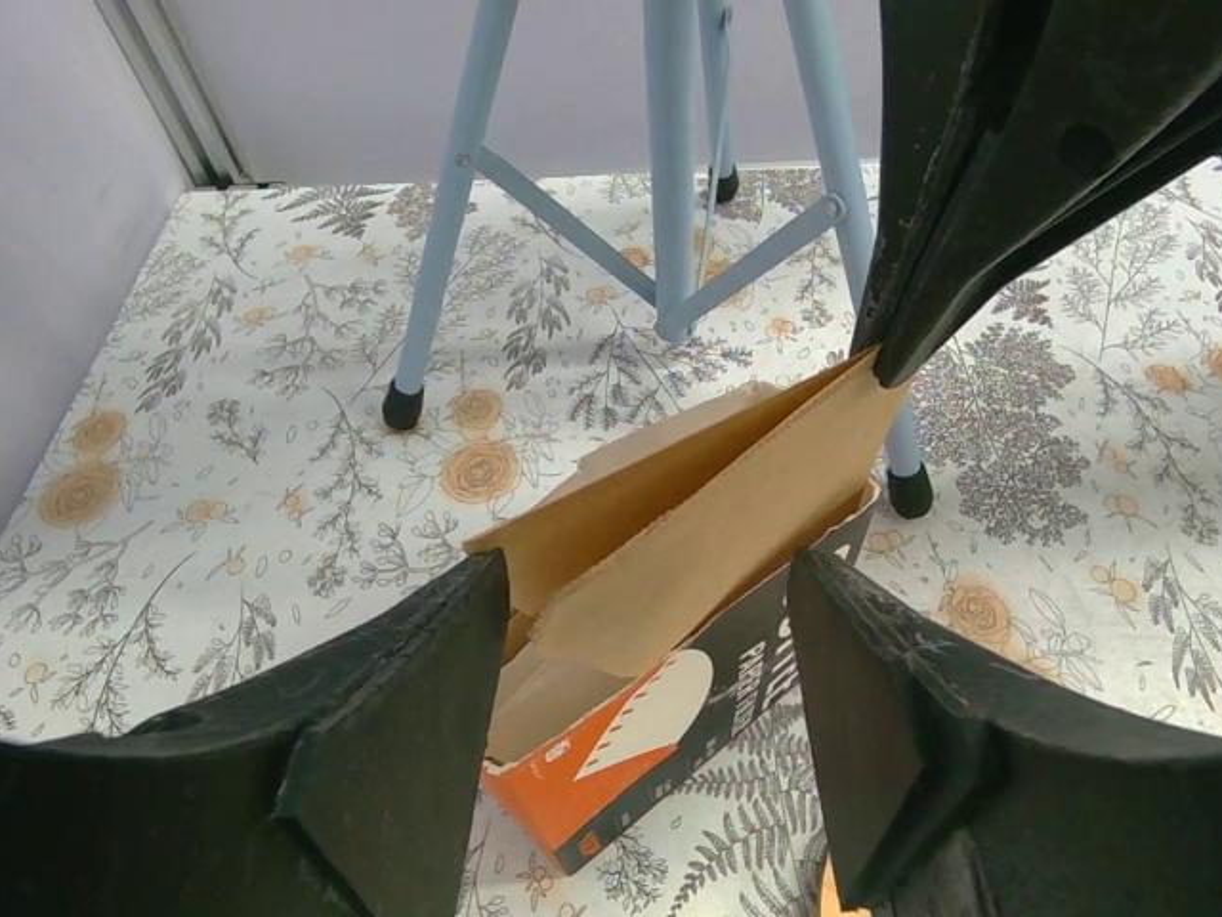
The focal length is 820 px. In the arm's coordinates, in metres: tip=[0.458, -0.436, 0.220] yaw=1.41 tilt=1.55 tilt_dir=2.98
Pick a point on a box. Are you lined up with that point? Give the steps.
Box: pixel (650, 648)
Going straight down, the gripper lands at: (682, 853)
Gap right in the picture ~ -0.003 m
Gap up in the picture ~ 0.013 m
Picture right, in the arm's axes = (cos(yaw), sin(yaw)) = (cos(1.41), sin(1.41)) = (0.160, 0.987)
Picture up, in the arm's axes = (-sin(yaw), cos(yaw)) = (-0.987, 0.160)
Move = gap right * picture right + gap up * picture up = -0.003 * (0.160, 0.987) + 0.013 * (-0.987, 0.160) = (-0.013, -0.001) m
Target = tip + move = (0.458, -0.436) + (-0.013, -0.001) = (0.445, -0.437) m
Length of the move = sqrt((-0.013)**2 + (-0.001)**2) = 0.013 m
Lined up (within 0.02 m)? 0.013 < 0.02, so yes
